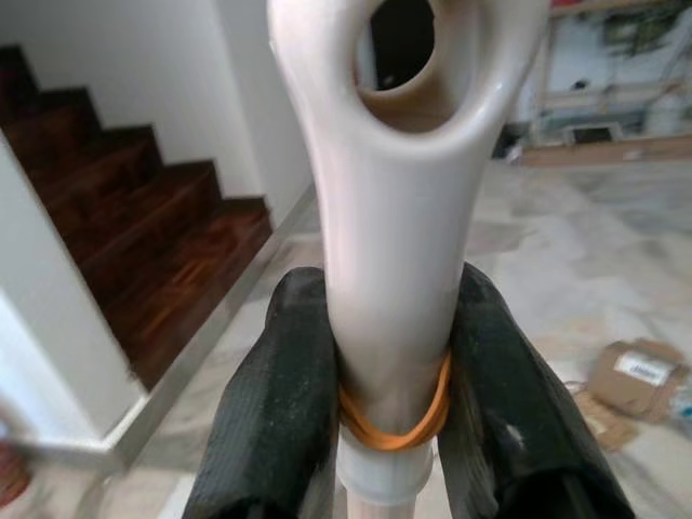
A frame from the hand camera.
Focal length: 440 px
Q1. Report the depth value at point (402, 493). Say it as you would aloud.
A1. Ninety-five millimetres.

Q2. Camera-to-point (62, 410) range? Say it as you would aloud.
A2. Nine hundred thirty-nine millimetres.

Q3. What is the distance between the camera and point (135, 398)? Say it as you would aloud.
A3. One thousand forty-eight millimetres.

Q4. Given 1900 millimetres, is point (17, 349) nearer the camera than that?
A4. Yes.

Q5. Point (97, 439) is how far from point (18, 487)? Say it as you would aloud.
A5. Two hundred nineteen millimetres.

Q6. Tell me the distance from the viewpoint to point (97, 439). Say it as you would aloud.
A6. Nine hundred sixty-eight millimetres.

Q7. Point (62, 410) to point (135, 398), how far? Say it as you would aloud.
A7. One hundred fifty-two millimetres.

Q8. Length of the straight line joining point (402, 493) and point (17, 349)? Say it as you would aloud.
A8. One thousand twenty-five millimetres.

